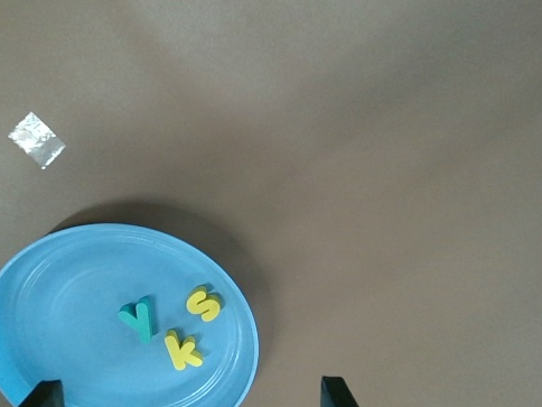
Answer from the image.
* **the blue plate at [50, 324] sideways distance from gripper:** 117 millimeters left
* **jaw tips to the blue plate at [50, 324] forward along the tool axis:** 155 millimeters
